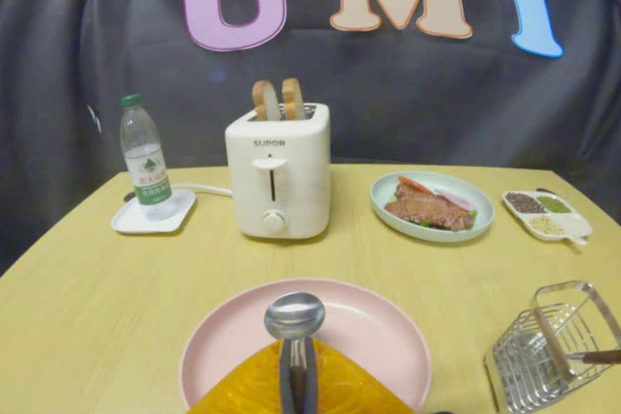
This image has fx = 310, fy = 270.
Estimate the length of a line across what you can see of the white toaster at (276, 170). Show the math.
Physical size ≈ 12.3 cm
Edges: (230, 171), (329, 170)
Size in the image = √((329 - 230)² + (171 - 170)²) = 99 px
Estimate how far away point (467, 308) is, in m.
0.292
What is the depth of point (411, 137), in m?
0.696
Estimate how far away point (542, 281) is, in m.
0.309
